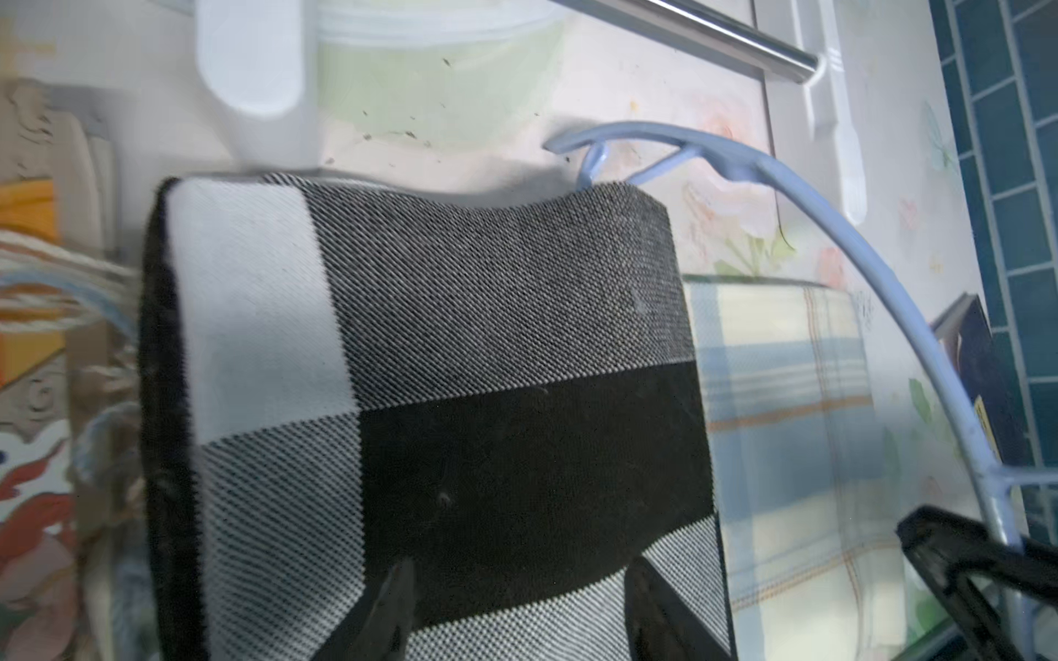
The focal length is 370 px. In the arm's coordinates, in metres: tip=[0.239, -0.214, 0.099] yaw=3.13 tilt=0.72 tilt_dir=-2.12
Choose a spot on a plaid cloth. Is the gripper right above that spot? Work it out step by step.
Plaid cloth: pixel (795, 432)
Going straight down, the gripper lands at: (467, 518)
Error right in the image: about 0.235 m
Error up in the image: about 0.021 m
Image right, in the arm's axes = (cos(yaw), sin(yaw)) = (cos(3.13), sin(3.13)) = (-1.000, 0.012)
Image up, in the arm's axes = (-sin(yaw), cos(yaw)) = (-0.012, -1.000)
Move = error right * image right + error up * image up = 0.235 * (-1.000, 0.012) + 0.021 * (-0.012, -1.000) = (-0.235, -0.018) m
Goal = tip + move = (0.239, -0.214) + (-0.235, -0.018) = (0.004, -0.232) m
Distance to move = sqrt((-0.235)^2 + (-0.018)^2) = 0.236 m
Lined up (within 0.02 m)? 0.236 >= 0.02, so no
